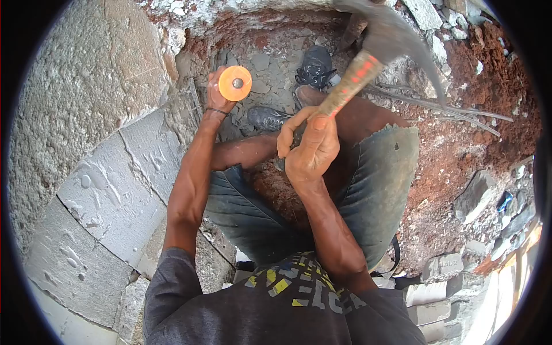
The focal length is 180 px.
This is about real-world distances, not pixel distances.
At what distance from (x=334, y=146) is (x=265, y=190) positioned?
1.432ft

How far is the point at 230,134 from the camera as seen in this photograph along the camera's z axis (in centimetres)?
69.3

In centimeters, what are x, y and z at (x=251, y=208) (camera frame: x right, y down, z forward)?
(-6.5, 7.7, 42.4)

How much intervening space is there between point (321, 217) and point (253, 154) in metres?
0.282

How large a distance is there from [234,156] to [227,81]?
0.649ft

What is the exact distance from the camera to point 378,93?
0.942 ft

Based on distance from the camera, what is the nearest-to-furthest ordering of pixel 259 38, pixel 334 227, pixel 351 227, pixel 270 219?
pixel 334 227 → pixel 351 227 → pixel 270 219 → pixel 259 38

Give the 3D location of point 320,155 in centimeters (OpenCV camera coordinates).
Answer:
(4.8, -2.5, 19.7)

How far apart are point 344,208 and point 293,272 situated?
0.154 meters

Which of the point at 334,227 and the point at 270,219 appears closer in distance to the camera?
the point at 334,227

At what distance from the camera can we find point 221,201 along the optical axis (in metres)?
0.397

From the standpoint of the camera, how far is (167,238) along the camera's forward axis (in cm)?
23.4

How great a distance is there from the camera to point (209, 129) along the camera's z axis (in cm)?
34.3

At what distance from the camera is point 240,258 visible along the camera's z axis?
640mm

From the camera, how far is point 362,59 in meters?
0.099

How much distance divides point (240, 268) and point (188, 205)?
0.531 metres

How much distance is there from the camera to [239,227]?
0.410 m

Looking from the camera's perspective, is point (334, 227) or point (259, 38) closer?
point (334, 227)

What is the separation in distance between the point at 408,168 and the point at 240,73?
35.2cm

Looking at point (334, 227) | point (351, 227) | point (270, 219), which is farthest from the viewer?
point (270, 219)

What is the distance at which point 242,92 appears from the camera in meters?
0.337

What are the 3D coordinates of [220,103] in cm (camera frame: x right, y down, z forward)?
(-12.3, -15.5, 33.4)

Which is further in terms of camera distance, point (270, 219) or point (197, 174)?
point (270, 219)
